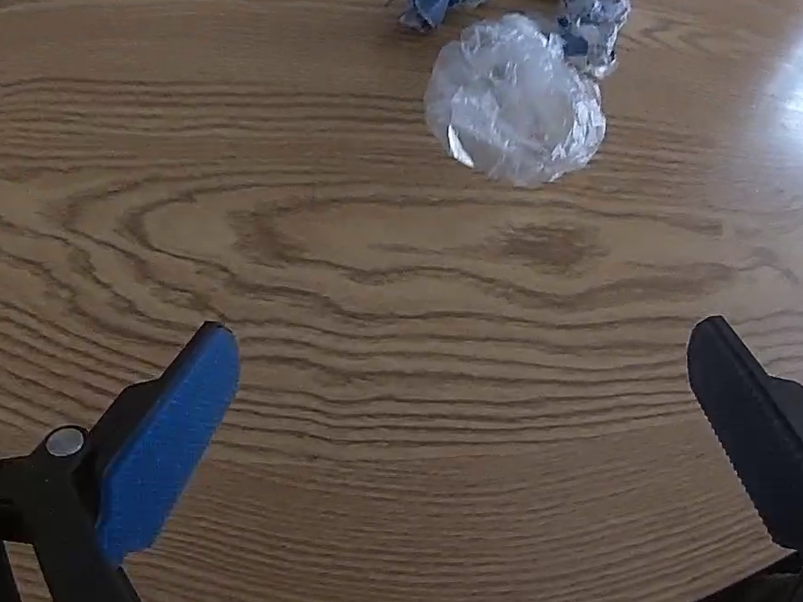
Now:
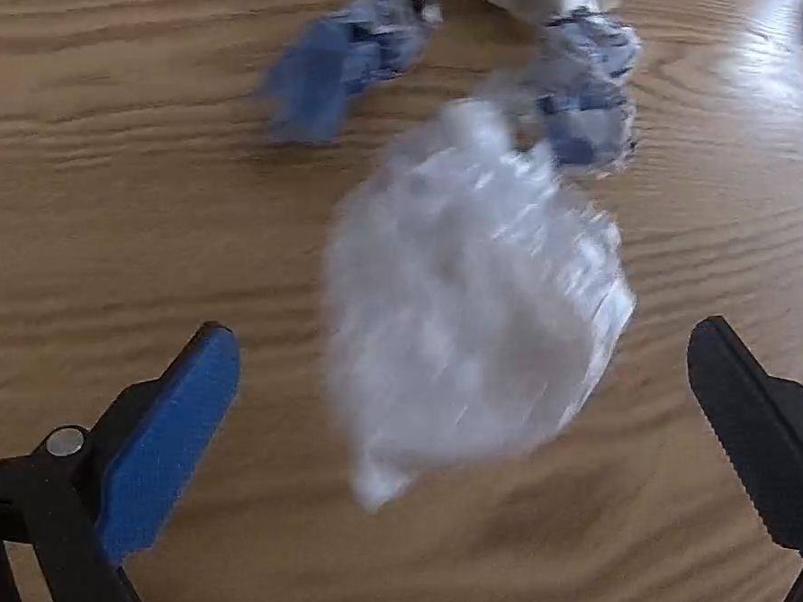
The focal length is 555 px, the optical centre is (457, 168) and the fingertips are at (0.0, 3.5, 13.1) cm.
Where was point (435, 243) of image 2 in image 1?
[489, 63]
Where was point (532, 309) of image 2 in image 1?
[542, 95]
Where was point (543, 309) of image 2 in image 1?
[549, 102]
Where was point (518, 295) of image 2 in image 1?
[534, 87]
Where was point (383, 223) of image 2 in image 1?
[466, 51]
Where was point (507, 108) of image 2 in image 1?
[539, 20]
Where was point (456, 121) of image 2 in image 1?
[509, 16]
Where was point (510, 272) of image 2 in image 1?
[530, 76]
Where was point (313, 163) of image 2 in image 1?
[422, 43]
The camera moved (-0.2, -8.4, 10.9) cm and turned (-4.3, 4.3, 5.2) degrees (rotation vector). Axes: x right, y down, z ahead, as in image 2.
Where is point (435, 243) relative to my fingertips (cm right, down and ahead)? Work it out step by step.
Match in image 1: (489, 63)
Lens distortion: small
With the camera's turn undone = (489, 63) rotated by (4.3, -4.3, -5.2) degrees = (436, 19)
Shift in y = 19 - 243 = -224 px
Pixels from centre = 19 - 168 = -149 px
Depth = (focal length · move down - pixels from centre · move ahead) / shift = (555 · (-8.4) - (-149) · 10.9) / (-224) = (-4662 - (-1624.1)) / (-224) = -3037.9 / (-224) = 13.6 cm
Right of the camera = (x - centre x) · depth / focal length = (435 - 457) · 13.6 / 555 = -0.5 cm
Down from the camera = (y - centre y) · depth / focal length = (243 - 168) · 13.6 / 555 = 1.8 cm
Offset = (right, down, depth) - fingertips = (-0.5, 1.8, 13.6) - (0.0, 3.5, 13.1) = (-0.5, -1.7, 0.5) cm
Between the fingers? maybe
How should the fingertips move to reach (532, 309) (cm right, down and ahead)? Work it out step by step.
Match in image 1: (542, 95)
Lens distortion: small
With the camera's turn undone = (542, 95) rotated by (4.3, -4.3, -5.2) degrees = (492, 47)
Shift in y = 47 - 309 = -262 px
Pixels from centre = 47 - 168 = -121 px
Depth = (focal length · move down - pixels from centre · move ahead) / shift = (555 · (-8.4) - (-121) · 10.9) / (-262) = (-4662 - (-1318.9)) / (-262) = -3343.1 / (-262) = 12.8 cm
Right of the camera = (x - centre x) · depth / focal length = (532 - 457) · 12.8 / 555 = 1.7 cm
Down from the camera = (y - centre y) · depth / focal length = (309 - 168) · 12.8 / 555 = 3.3 cm
Offset = (right, down, depth) - fingertips = (1.7, 3.3, 12.8) - (0.0, 3.5, 13.1) = (1.7, -0.2, -0.3) cm
Between the fingers? yes
